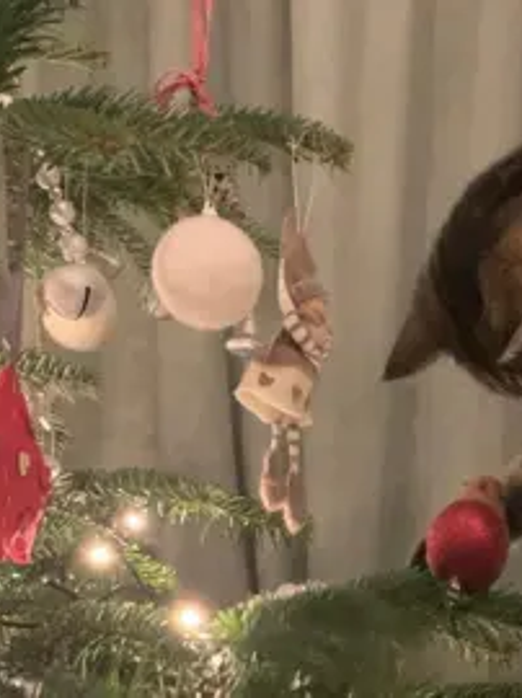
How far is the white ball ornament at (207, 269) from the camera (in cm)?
72.9
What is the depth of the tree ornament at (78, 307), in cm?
81.5
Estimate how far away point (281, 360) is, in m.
0.802
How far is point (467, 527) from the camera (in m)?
0.816
